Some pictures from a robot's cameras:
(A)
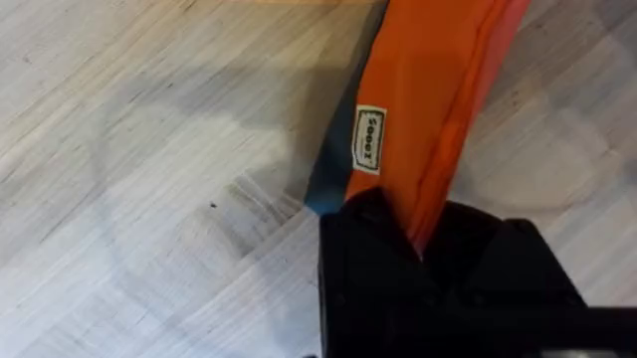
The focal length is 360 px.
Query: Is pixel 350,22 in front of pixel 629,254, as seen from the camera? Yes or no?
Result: Yes.
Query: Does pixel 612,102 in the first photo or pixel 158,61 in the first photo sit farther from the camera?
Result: pixel 612,102 in the first photo
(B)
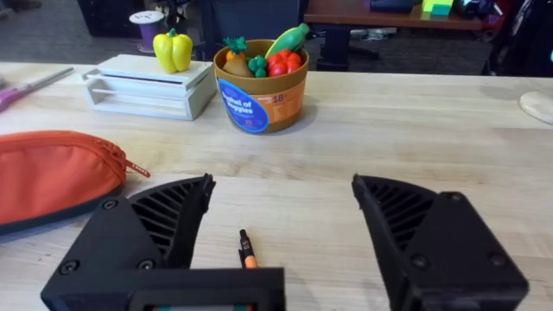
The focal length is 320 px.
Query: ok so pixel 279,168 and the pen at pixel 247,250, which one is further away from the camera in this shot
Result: pixel 279,168
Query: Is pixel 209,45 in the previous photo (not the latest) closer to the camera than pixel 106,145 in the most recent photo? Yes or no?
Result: Yes.
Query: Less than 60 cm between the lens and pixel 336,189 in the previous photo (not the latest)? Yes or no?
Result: Yes.
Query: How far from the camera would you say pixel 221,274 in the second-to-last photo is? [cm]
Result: 25.9
